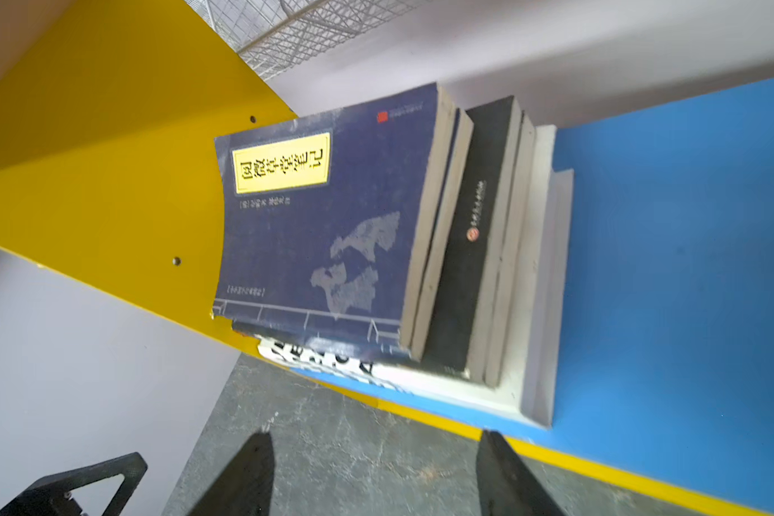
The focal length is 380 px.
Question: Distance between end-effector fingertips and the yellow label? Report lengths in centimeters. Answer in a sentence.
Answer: The gap between the jaw tips and the yellow label is about 19.5 centimetres.

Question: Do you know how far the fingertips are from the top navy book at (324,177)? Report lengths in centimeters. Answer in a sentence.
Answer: Measured from the fingertips, the top navy book is 16.6 centimetres away.

